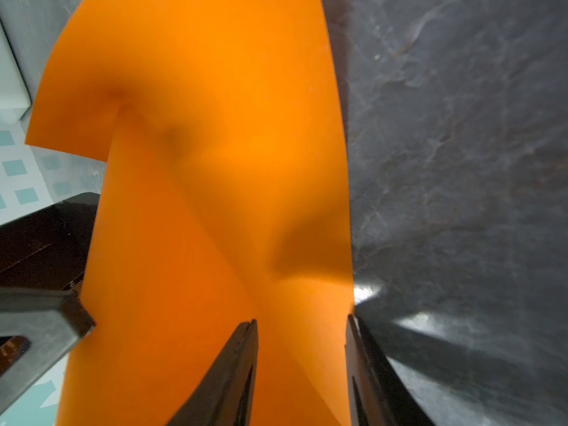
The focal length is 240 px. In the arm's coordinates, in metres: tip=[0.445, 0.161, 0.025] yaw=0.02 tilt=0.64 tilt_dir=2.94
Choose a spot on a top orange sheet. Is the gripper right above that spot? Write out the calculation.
Top orange sheet: pixel (188, 91)
Where the gripper would land: (315, 322)
Error right in the picture ≈ -0.046 m
Error up in the picture ≈ 0.088 m
Picture right, in the arm's axes = (cos(yaw), sin(yaw)) = (cos(0.02), sin(0.02)) = (1.000, 0.020)
Picture up, in the arm's axes = (-sin(yaw), cos(yaw)) = (-0.020, 1.000)
Move = error right × picture right + error up × picture up = -0.046 × (1.000, 0.020) + 0.088 × (-0.020, 1.000) = (-0.048, 0.087) m
Goal = tip + move = (0.445, 0.161) + (-0.048, 0.087) = (0.397, 0.248) m
Distance to move = √((-0.048)² + 0.087²) = 0.099 m
Lined up (within 0.02 m)? 0.099 ≥ 0.02, so no
